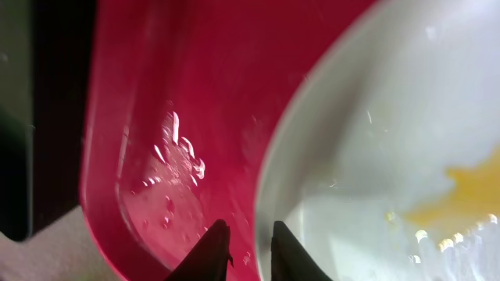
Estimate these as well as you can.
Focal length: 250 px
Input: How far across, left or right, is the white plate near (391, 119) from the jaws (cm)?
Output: 4.8 centimetres right
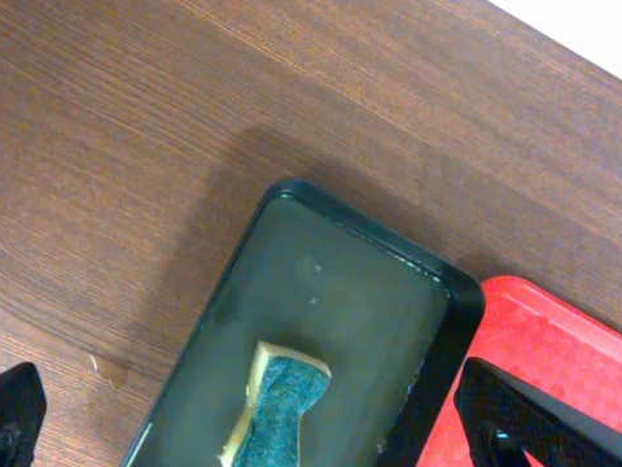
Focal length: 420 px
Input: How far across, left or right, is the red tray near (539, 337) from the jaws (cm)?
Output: 24.8 centimetres right
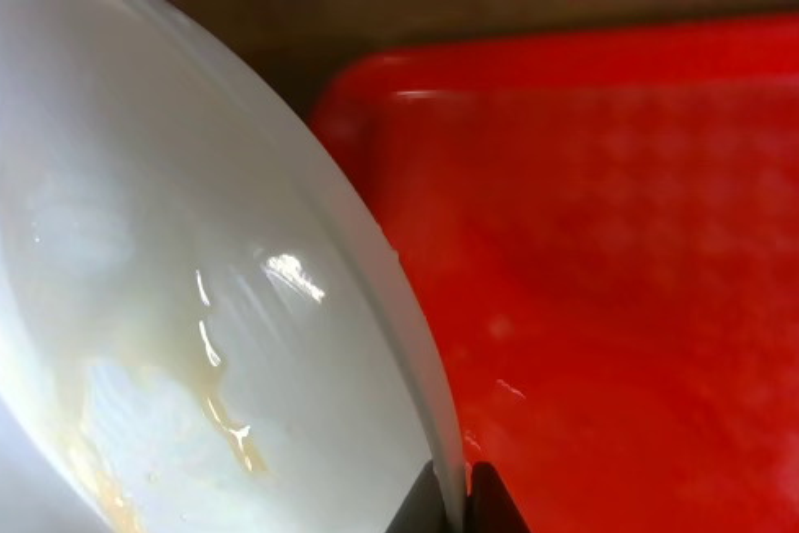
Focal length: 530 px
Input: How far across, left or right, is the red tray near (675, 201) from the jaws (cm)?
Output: 8.1 centimetres right
